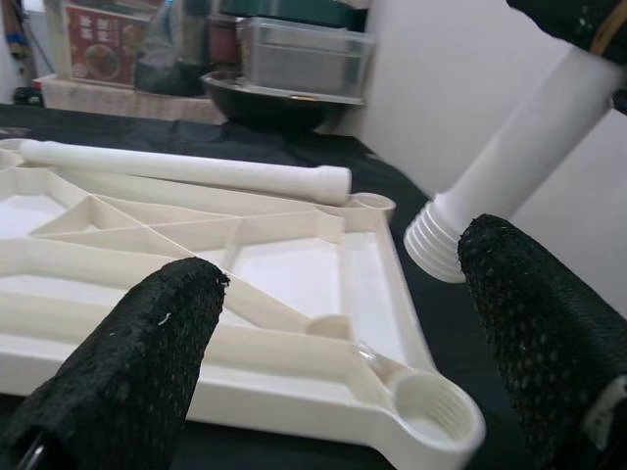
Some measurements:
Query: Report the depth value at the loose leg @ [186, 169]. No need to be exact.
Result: The loose leg @ [186, 169] sits about 42 cm away.
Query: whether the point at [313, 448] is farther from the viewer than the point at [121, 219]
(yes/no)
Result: No.
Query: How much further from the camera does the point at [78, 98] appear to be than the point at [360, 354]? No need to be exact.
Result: It's 70 cm deeper.
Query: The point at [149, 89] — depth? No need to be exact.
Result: About 92 cm.
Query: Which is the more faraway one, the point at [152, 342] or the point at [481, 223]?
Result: The point at [481, 223] is further.
